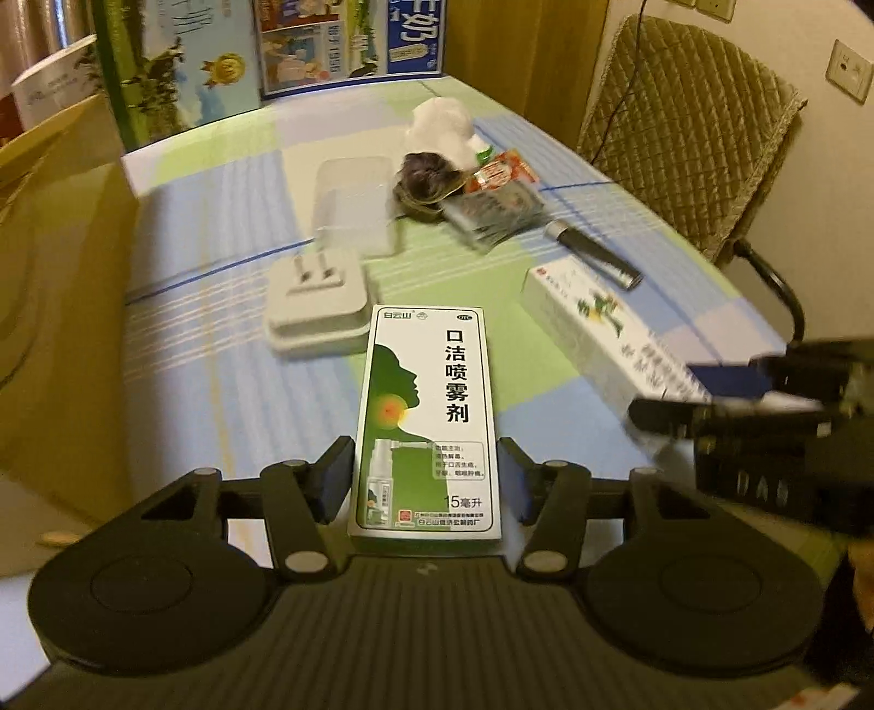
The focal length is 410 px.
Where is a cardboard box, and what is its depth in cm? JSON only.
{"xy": [426, 467], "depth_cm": 14.4}
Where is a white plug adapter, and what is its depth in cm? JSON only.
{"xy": [320, 294], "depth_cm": 21.0}
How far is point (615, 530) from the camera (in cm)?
15.8
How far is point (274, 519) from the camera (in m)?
0.072
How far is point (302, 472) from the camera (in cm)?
10.3
